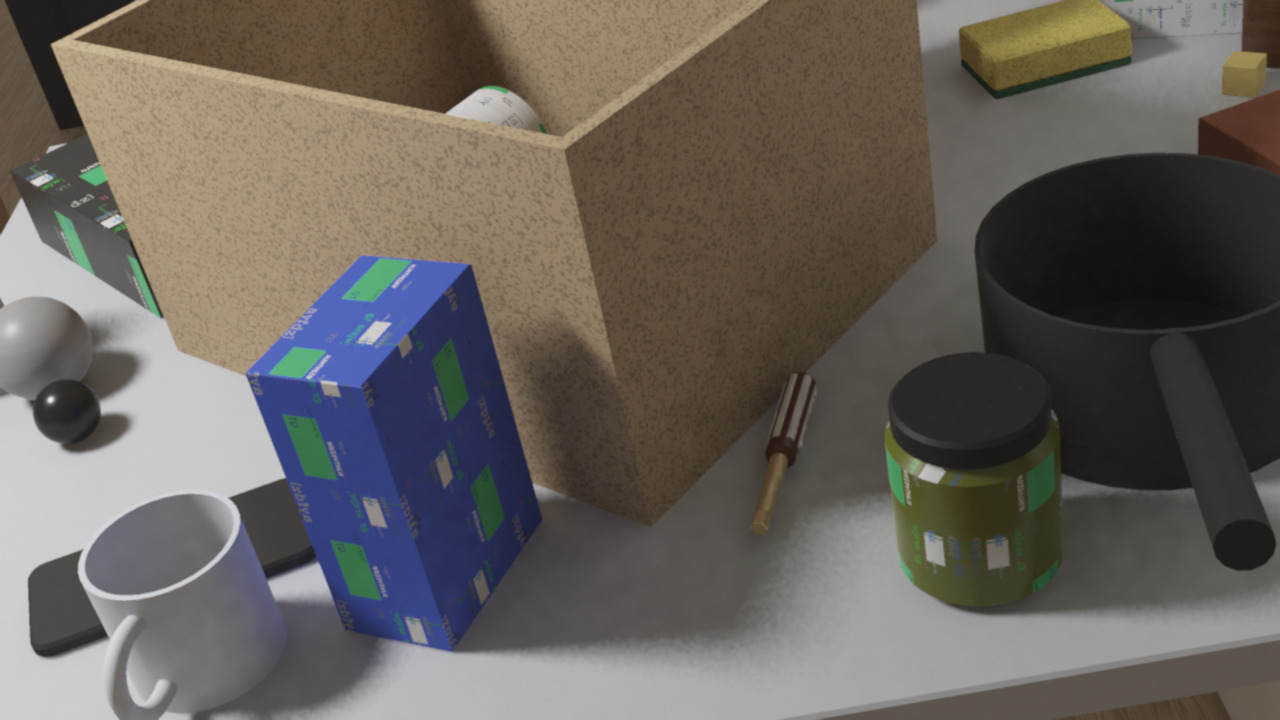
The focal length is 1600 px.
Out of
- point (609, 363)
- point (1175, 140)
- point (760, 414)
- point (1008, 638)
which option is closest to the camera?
point (1008, 638)

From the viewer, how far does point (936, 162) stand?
1084 millimetres

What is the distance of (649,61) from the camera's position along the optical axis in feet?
3.471

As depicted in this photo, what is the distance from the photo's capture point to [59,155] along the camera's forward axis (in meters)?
1.202

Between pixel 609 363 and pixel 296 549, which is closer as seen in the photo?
pixel 609 363

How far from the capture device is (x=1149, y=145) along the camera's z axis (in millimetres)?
1052

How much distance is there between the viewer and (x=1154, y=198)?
34.16 inches

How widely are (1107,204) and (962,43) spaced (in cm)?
34.0

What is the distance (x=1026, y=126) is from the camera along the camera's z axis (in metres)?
1.102

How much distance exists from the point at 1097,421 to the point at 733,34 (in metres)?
0.257

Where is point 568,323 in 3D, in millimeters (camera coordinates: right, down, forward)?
(-34, -18, 771)

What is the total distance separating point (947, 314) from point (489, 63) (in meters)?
0.412

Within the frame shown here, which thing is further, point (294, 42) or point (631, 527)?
point (294, 42)

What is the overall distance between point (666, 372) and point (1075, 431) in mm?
202

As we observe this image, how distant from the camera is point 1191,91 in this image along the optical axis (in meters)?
1.101

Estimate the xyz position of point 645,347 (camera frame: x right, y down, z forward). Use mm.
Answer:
(3, -6, 784)

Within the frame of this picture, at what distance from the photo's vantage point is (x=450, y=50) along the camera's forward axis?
117.6cm
